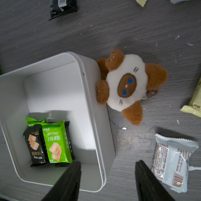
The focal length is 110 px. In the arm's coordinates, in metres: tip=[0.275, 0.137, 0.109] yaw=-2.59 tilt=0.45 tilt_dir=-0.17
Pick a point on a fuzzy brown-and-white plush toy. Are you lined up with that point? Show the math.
Fuzzy brown-and-white plush toy: pixel (122, 81)
Where the gripper would land: (132, 123)
Error right in the image ≈ -0.010 m
Error up in the image ≈ 0.064 m
Image right, in the arm's axes = (cos(yaw), sin(yaw)) = (cos(-2.59), sin(-2.59)) = (-0.852, -0.524)
Image up, in the arm's axes = (-sin(yaw), cos(yaw)) = (0.524, -0.852)
Move = error right × image right + error up × image up = -0.010 × (-0.852, -0.524) + 0.064 × (0.524, -0.852) = (0.042, -0.049) m
Target = tip + move = (0.275, 0.137) + (0.042, -0.049) = (0.317, 0.088) m
Distance to move = √(0.042² + (-0.049)²) = 0.065 m
Lined up (within 0.02 m)? 0.065 ≥ 0.02, so no
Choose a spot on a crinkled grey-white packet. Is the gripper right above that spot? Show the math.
Crinkled grey-white packet: pixel (172, 161)
Where the gripper would land: (132, 123)
Error right in the image ≈ 0.061 m
Error up in the image ≈ -0.042 m
Image right, in the arm's axes = (cos(yaw), sin(yaw)) = (cos(-2.59), sin(-2.59)) = (-0.852, -0.524)
Image up, in the arm's axes = (-sin(yaw), cos(yaw)) = (0.524, -0.852)
Move = error right × image right + error up × image up = 0.061 × (-0.852, -0.524) + (-0.042) × (0.524, -0.852) = (-0.074, 0.004) m
Target = tip + move = (0.275, 0.137) + (-0.074, 0.004) = (0.201, 0.141) m
Distance to move = √((-0.074)² + 0.004²) = 0.074 m
Lined up (within 0.02 m)? 0.074 ≥ 0.02, so no
